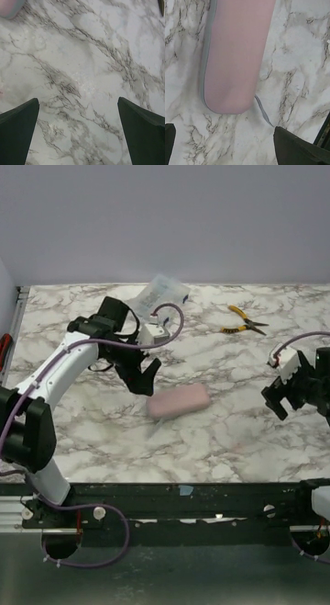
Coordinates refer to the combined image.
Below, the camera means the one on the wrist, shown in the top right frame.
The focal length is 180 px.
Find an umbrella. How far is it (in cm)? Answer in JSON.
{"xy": [236, 51], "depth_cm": 22.1}
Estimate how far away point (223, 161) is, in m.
0.30
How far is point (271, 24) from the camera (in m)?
0.27
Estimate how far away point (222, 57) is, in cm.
21.8
